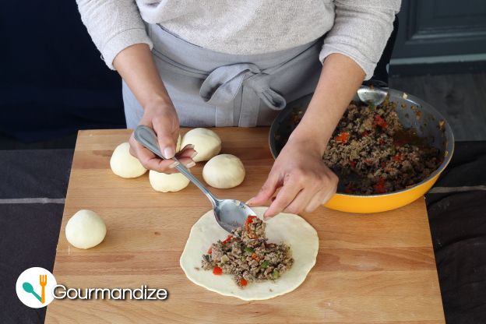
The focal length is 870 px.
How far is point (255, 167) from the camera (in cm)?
129.2
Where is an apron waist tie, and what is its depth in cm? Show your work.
Location: (231, 86)
Edge pixels: (200, 88), (284, 99)
Apparent size = √((284 - 200)² + (99 - 88)²) = 85 px
Real size ≈ 12.6 cm
Depth = focal length · real size / apparent size = 870 · 12.6 / 85 = 129.0 cm
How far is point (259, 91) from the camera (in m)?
1.30
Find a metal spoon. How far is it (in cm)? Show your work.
Location: (220, 206)
Edge pixels: (135, 128), (243, 223)
Apparent size = √((243 - 135)² + (223 - 128)²) = 144 px
Real size ≈ 20.0 cm
Depth = focal length · real size / apparent size = 870 · 20.0 / 144 = 120.8 cm
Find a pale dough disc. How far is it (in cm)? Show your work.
Location: (275, 234)
Edge pixels: (180, 262), (317, 251)
Apparent size = √((317 - 180)² + (262 - 251)²) = 137 px
Real size ≈ 18.6 cm
Depth = focal length · real size / apparent size = 870 · 18.6 / 137 = 118.1 cm
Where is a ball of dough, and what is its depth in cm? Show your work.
Location: (223, 171)
Edge pixels: (202, 174), (244, 170)
Apparent size = √((244 - 202)² + (174 - 170)²) = 42 px
Real size ≈ 5.9 cm
Depth = focal length · real size / apparent size = 870 · 5.9 / 42 = 122.2 cm
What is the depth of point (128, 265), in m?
1.17
